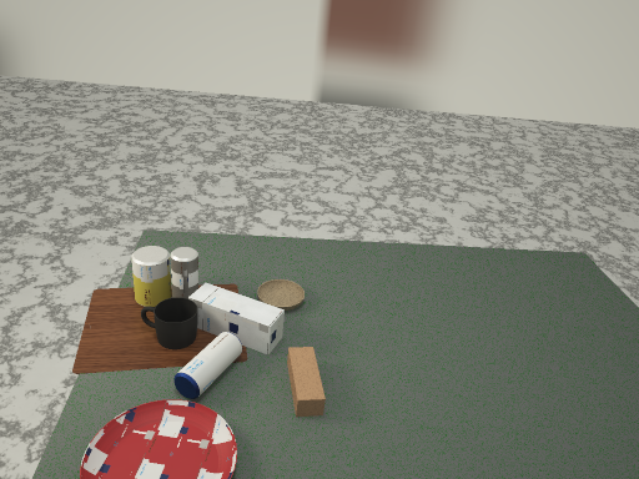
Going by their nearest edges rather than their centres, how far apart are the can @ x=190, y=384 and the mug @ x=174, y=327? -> 4.8 cm
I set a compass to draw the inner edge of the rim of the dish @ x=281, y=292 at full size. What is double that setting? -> 9.9 cm
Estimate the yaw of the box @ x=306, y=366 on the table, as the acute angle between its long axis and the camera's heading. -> 13 deg
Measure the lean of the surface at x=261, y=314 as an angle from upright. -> 89 deg
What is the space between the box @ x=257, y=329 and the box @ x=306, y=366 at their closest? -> 4.0 cm
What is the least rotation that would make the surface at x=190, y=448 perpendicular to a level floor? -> 90 deg
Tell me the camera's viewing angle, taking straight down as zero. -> 61 deg
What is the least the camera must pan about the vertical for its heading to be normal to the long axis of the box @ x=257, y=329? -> 23 deg
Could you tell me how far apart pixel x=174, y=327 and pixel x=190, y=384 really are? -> 13.3 cm
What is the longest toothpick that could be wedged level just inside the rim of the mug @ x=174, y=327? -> 7.6 cm
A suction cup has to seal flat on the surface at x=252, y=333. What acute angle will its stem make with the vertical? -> 90 deg
